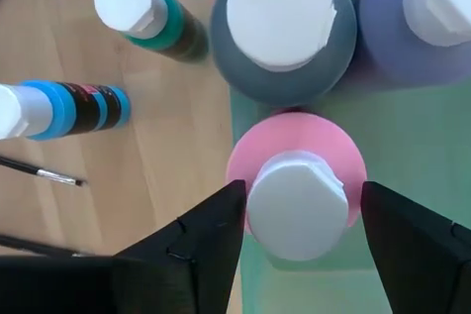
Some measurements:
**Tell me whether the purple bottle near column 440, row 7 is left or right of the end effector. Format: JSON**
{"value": "right"}

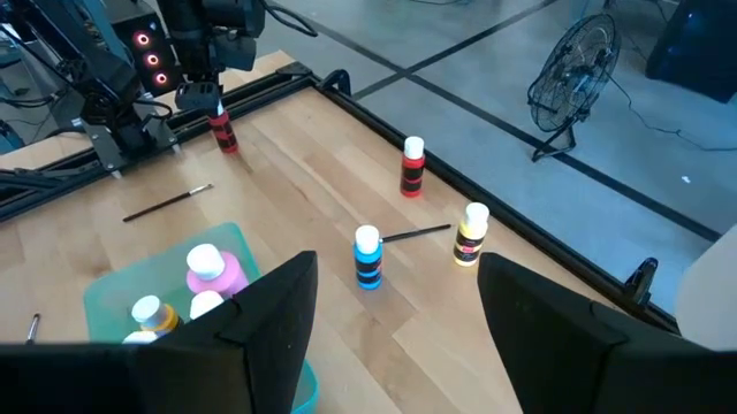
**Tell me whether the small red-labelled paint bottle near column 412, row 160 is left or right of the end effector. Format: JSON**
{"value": "right"}

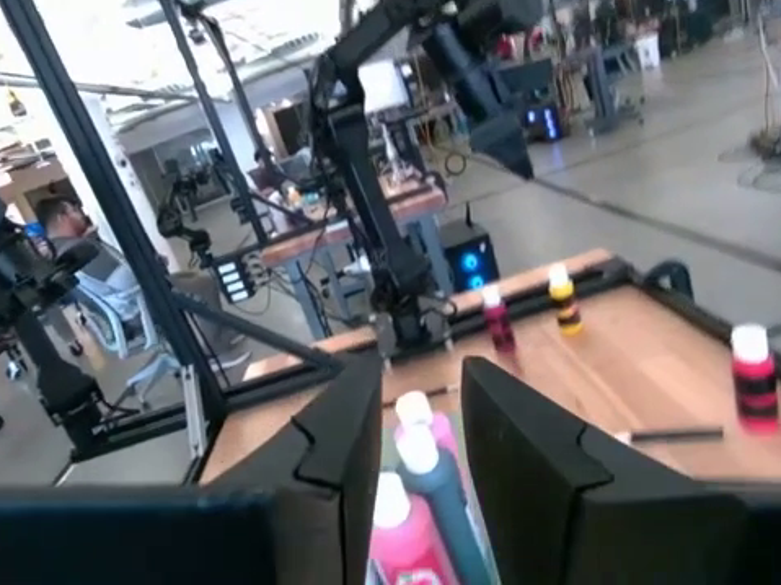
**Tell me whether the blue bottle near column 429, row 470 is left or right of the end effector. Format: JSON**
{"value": "right"}

